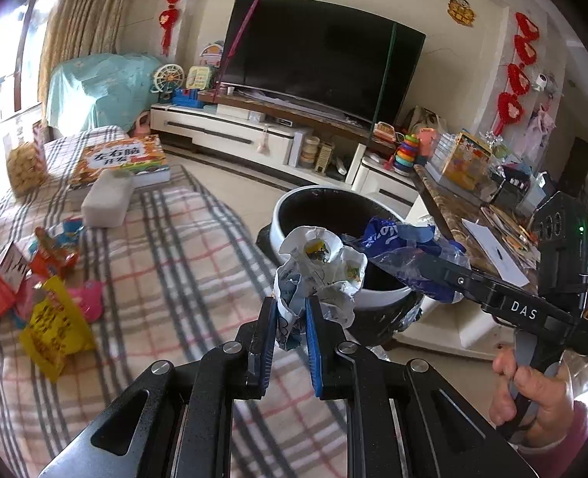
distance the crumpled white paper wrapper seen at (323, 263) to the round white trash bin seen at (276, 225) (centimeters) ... 14.0
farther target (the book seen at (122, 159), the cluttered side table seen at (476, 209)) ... cluttered side table
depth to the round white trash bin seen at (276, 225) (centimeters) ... 25.2
